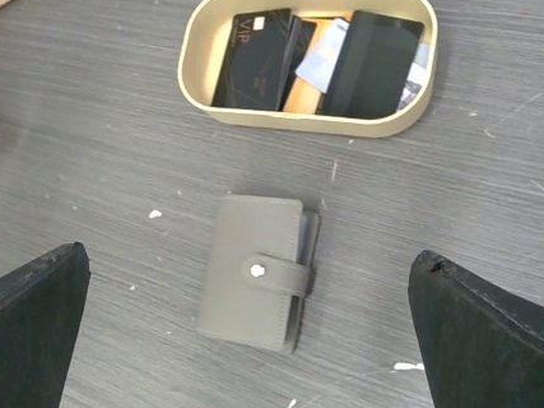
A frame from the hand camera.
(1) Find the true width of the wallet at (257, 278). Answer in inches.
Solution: 2.9 in
